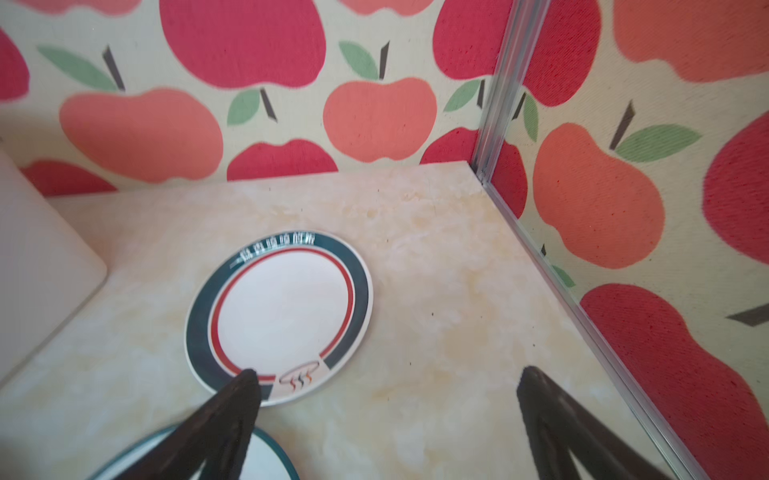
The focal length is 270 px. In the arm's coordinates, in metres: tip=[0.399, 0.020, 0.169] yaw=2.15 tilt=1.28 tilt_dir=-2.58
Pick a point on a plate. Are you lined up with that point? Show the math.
Plate: at (278, 315)
Spot straight below the gripper: (377, 460)
Gap right in the picture ~ -0.100 m
Gap up in the picture ~ 0.106 m
Picture right, in the arm's axes = (cos(yaw), sin(yaw)) = (cos(2.15), sin(2.15)) = (-0.547, 0.837)
Picture up, in the arm's axes = (-sin(yaw), cos(yaw)) = (-0.837, -0.547)
Move = gap right * picture right + gap up * picture up = -0.100 * (-0.547, 0.837) + 0.106 * (-0.837, -0.547) = (-0.034, -0.142) m
Goal = tip + move = (0.399, 0.020) + (-0.034, -0.142) = (0.365, -0.122) m
Distance to move = sqrt((-0.034)**2 + (-0.142)**2) = 0.146 m
Lined up (within 0.02 m)? 0.146 >= 0.02, so no
